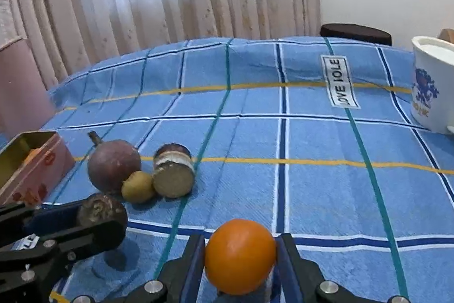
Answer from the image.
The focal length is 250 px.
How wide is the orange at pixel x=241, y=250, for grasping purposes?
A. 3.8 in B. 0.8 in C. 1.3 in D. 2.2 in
C
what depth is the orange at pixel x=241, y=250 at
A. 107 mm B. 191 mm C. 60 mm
A
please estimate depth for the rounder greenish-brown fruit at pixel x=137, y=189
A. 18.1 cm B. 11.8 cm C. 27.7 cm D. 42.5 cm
A
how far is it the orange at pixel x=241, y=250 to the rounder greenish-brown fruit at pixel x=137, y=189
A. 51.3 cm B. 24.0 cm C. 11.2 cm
C
